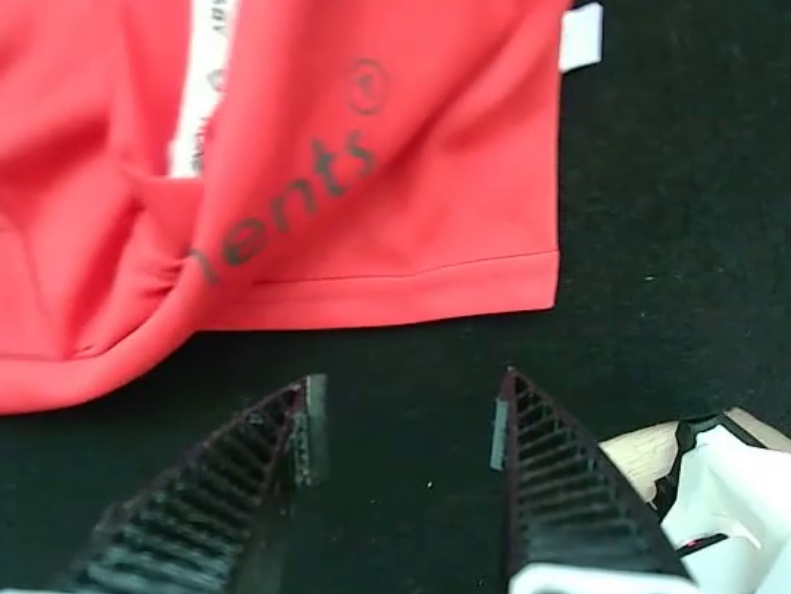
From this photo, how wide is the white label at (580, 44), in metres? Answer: Roughly 0.010 metres
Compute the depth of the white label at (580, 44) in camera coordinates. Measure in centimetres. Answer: Roughly 18.2 centimetres
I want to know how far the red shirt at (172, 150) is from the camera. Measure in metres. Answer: Roughly 0.180 metres
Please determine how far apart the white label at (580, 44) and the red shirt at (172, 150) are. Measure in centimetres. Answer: Roughly 11.4 centimetres
